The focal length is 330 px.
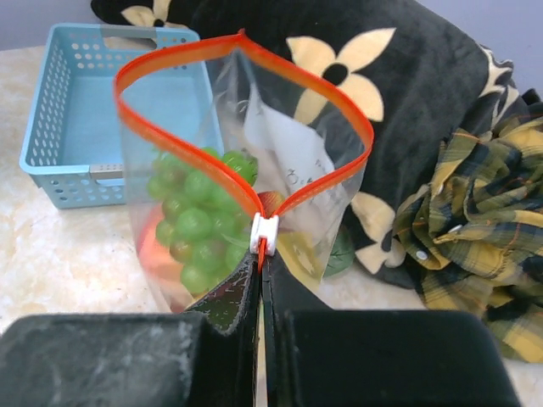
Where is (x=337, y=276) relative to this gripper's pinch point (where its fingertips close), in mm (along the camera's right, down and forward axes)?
(86, 68, 268)

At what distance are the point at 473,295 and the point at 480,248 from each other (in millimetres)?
55

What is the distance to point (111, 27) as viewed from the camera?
1.640 feet

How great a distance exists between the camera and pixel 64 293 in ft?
1.129

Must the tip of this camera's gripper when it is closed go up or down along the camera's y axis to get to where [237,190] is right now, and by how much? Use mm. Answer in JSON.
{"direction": "up", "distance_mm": 27}

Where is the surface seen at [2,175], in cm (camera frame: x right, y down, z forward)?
(-33.7, -3.9, 41.2)

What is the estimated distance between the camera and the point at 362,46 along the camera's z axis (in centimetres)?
41.0

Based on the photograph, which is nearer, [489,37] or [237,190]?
[237,190]

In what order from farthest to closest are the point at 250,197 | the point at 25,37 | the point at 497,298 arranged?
the point at 25,37 > the point at 497,298 > the point at 250,197

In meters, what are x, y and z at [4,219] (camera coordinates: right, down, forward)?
(-0.308, 0.015, 0.379)

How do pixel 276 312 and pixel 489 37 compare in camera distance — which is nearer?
pixel 276 312

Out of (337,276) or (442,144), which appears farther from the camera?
(337,276)

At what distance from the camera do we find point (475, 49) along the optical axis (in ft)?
1.448

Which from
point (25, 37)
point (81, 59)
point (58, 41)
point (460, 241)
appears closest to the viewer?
point (460, 241)

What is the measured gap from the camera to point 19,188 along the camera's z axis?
1.329 feet

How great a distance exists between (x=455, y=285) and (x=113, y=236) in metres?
0.392

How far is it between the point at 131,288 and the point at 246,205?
274 mm

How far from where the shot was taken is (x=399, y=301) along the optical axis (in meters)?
0.413

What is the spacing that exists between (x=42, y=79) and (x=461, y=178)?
0.497m

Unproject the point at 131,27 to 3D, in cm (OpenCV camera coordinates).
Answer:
(-21.7, -27.8, 51.2)

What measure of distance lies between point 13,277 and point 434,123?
495 millimetres

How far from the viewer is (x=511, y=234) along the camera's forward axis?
12.27 inches

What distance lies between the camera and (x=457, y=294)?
37.0cm

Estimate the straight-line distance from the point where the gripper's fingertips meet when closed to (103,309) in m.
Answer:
0.272

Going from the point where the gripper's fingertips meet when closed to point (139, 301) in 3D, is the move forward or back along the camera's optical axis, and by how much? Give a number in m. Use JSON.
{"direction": "forward", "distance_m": 0.205}

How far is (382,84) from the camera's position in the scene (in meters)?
0.394

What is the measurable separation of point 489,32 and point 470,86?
8.39 inches
